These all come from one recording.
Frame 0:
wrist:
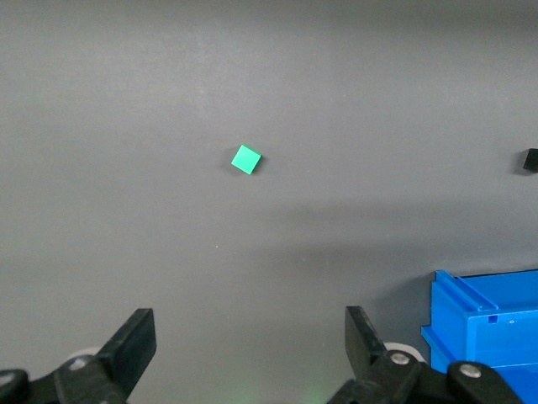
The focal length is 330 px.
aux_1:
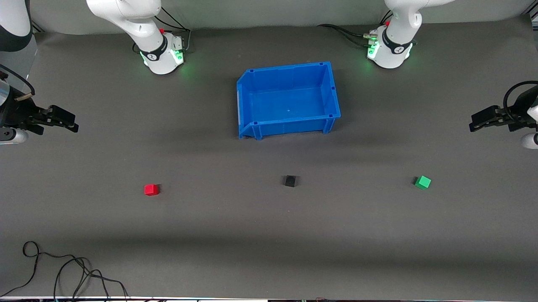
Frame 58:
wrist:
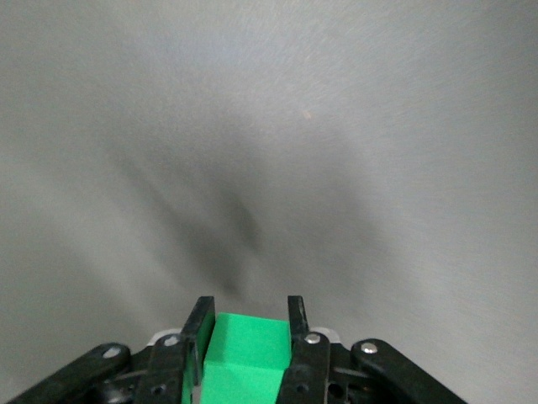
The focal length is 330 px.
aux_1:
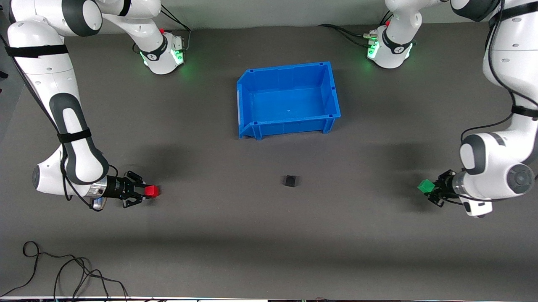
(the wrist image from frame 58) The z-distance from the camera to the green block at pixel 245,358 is 0.121 meters.
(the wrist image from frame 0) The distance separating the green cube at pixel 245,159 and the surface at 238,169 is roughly 0.029 meters.
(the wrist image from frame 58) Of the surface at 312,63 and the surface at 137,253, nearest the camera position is the surface at 312,63.
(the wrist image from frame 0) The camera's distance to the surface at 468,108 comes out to 0.541 meters.
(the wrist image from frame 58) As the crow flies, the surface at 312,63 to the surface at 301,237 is 0.091 meters.
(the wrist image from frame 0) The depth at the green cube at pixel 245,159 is 0.539 meters.
